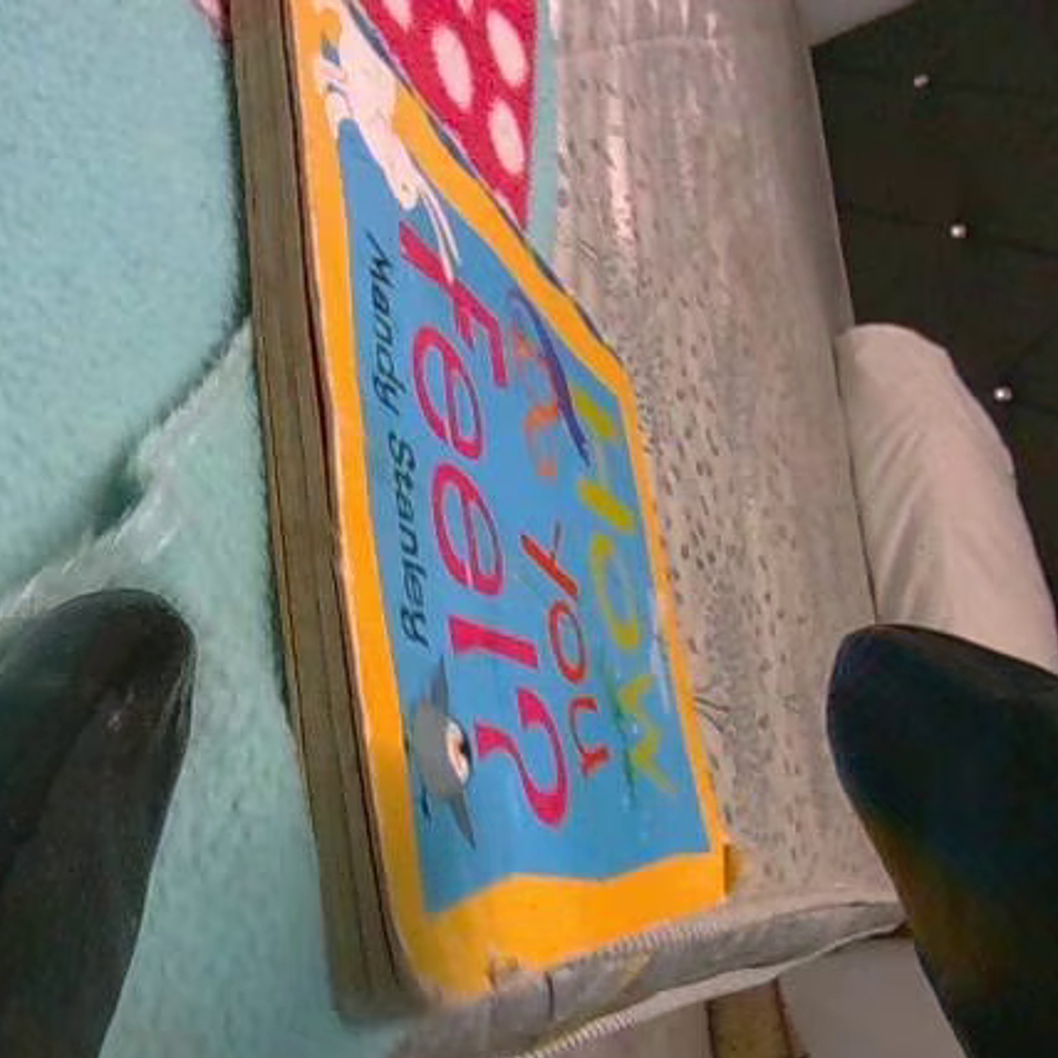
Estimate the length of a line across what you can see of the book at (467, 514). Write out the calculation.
True span ≈ 16.1 cm
Edges: (400, 76), (537, 970)
Span in the image = √((537 - 400)² + (970 - 76)²) = 904 px
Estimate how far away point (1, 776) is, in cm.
6.6
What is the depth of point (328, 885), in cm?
12.4
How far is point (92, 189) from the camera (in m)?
0.121
